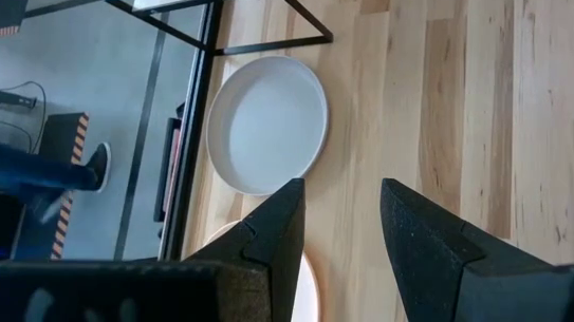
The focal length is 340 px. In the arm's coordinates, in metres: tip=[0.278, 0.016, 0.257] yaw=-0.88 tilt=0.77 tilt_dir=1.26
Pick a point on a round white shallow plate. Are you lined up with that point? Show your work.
Round white shallow plate: pixel (267, 117)
Going straight down, the gripper lands at: (452, 220)
Offset right in the image ≈ -0.220 m
Offset up in the image ≈ 0.139 m
Image right, in the arm's axes = (cos(yaw), sin(yaw)) = (cos(-0.88), sin(-0.88)) = (0.637, -0.771)
Image up, in the arm's axes = (-sin(yaw), cos(yaw)) = (0.771, 0.637)
Move = offset right × image right + offset up × image up = -0.220 × (0.637, -0.771) + 0.139 × (0.771, 0.637) = (-0.033, 0.258) m
New position = tip + move = (0.278, 0.016) + (-0.033, 0.258) = (0.245, 0.274) m
Distance to move = √((-0.033)² + 0.258²) = 0.260 m
Lined up (within 0.02 m)? 0.260 ≥ 0.02, so no
